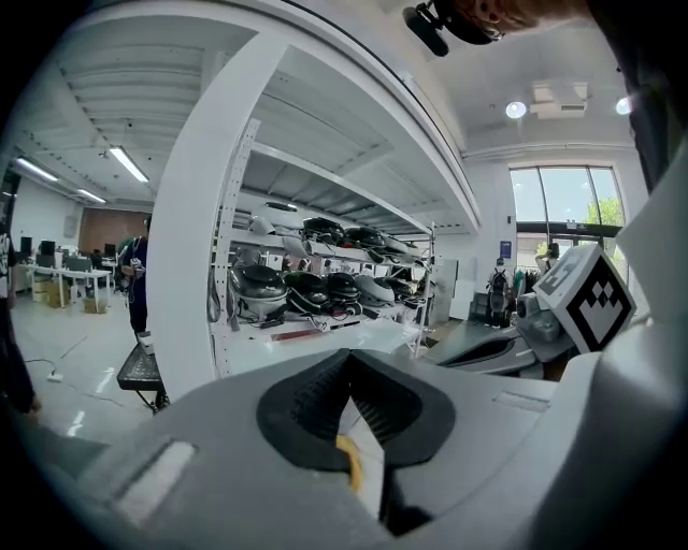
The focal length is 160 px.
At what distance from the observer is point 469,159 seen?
3.338 metres

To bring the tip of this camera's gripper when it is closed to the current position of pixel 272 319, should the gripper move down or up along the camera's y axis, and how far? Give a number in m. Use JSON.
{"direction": "down", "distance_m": 0.156}

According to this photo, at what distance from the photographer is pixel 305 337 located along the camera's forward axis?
1422 millimetres

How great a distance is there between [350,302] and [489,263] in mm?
3988

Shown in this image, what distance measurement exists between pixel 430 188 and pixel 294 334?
294.2 cm

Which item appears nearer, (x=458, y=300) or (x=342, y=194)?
(x=342, y=194)

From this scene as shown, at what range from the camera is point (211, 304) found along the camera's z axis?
508 mm

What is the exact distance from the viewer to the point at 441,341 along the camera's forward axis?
230.9 cm

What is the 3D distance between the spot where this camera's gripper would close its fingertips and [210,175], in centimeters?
68.1

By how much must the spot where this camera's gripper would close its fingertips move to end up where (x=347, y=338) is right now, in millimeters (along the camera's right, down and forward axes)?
(8, 574, 1373)

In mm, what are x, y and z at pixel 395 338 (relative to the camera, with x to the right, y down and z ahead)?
(497, 670, 1549)

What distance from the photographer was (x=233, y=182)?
1.728ft

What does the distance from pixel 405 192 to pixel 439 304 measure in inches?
110.16

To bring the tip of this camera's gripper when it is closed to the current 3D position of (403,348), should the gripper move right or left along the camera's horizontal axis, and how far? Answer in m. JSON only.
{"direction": "right", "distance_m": 0.729}

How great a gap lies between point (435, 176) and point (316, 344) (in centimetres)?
227.4

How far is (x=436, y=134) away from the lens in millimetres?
1329

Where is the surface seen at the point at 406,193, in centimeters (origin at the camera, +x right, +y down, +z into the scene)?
(111.5, -145.8, 271.3)

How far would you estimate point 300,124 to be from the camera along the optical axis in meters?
1.368

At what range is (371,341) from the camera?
147.4 cm

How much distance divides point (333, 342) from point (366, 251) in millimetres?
880

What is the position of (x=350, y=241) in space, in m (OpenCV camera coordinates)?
(0.033, -0.216, 1.078)

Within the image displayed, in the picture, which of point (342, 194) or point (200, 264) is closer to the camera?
point (200, 264)

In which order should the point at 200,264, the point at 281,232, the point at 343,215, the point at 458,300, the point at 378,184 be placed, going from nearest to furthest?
the point at 200,264 → the point at 281,232 → the point at 343,215 → the point at 378,184 → the point at 458,300

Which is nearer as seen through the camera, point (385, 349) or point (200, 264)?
point (200, 264)

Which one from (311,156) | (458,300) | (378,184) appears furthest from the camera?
(458,300)

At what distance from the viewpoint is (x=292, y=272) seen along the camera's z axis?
3.554ft

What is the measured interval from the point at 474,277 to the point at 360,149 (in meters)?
3.745
